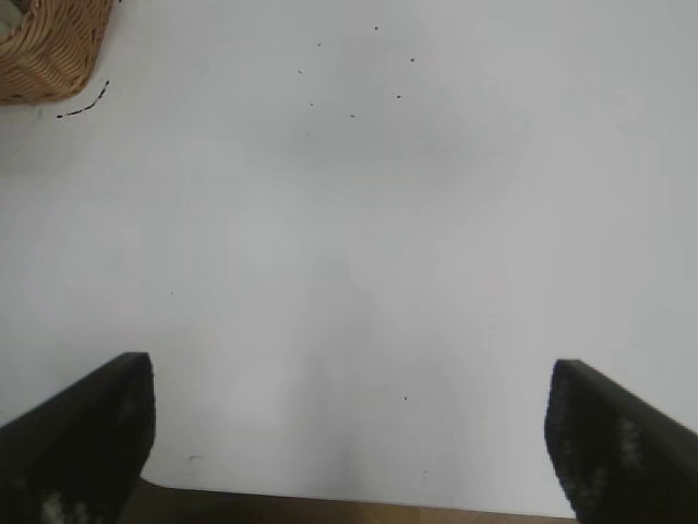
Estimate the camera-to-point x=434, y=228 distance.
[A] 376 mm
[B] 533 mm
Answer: [A] 376 mm
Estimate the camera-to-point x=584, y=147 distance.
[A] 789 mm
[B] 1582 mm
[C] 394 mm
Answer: [C] 394 mm
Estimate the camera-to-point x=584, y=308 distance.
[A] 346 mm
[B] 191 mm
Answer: [A] 346 mm
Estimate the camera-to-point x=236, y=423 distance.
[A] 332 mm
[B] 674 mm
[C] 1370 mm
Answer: [A] 332 mm
